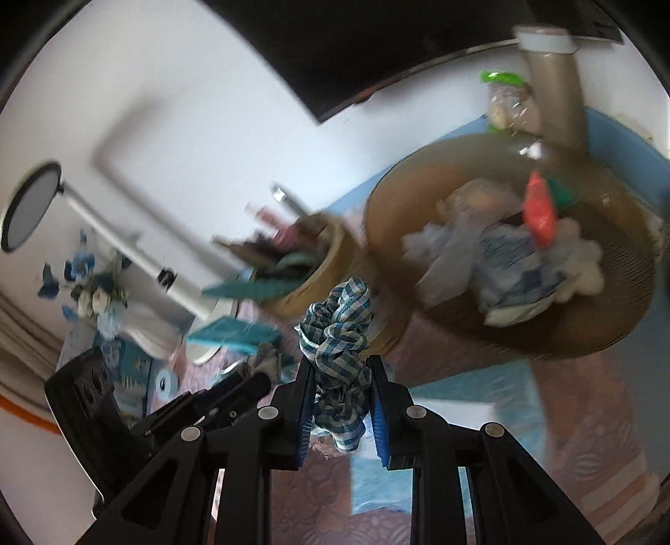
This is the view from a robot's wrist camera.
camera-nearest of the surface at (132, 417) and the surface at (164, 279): surface at (164, 279)
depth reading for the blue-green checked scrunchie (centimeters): 11.0
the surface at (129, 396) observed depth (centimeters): 52.4
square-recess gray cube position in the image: Not in the image.
